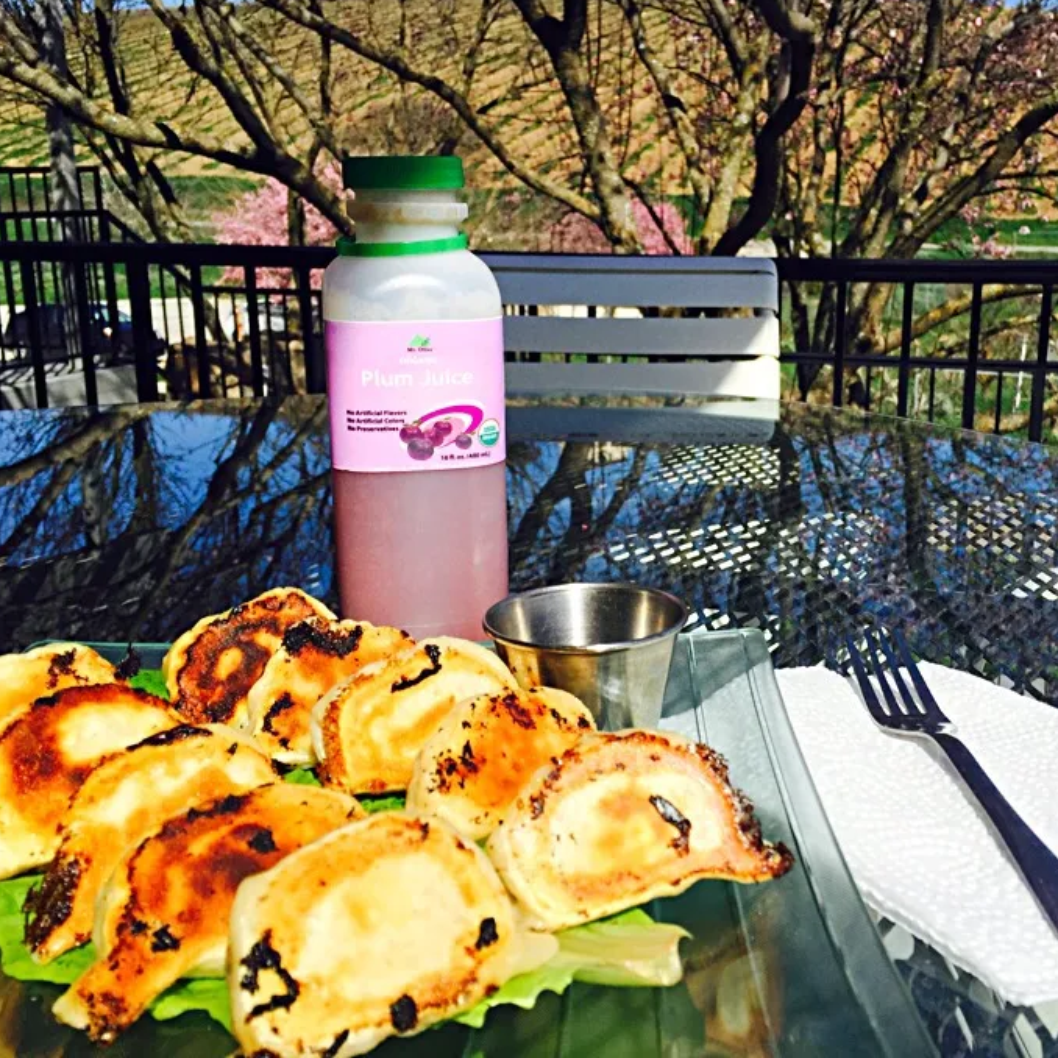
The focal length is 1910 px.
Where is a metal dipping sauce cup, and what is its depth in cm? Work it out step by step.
Pixel: (593, 645)
Endpoints: (484, 617), (670, 665)
Size in pixels = sqrt((670 - 484)**2 + (665 - 617)**2) = 192 px
Actual size ~ 6.5 cm
Distance from the camera = focal length * actual size / size in pixels = 1910 * 6.5 / 192 = 64.7 cm
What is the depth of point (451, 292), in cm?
68.7
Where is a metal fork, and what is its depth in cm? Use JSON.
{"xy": [1016, 835], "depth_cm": 55.1}
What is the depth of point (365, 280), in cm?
68.5
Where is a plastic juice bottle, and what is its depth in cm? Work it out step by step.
Pixel: (417, 404)
Endpoints: (403, 156), (426, 634)
Size in pixels = sqrt((426 - 403)**2 + (634 - 156)**2) = 479 px
Actual size ~ 17.2 cm
Distance from the camera = focal length * actual size / size in pixels = 1910 * 17.2 / 479 = 68.6 cm
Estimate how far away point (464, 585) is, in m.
0.74
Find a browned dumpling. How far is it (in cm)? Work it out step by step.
Pixel: (189, 899)
Endpoints: (61, 1021), (314, 787)
Size in pixels = sqrt((314 - 61)**2 + (1021 - 787)**2) = 345 px
Actual size ~ 8.7 cm
Distance from the camera = focal length * actual size / size in pixels = 1910 * 8.7 / 345 = 48.2 cm
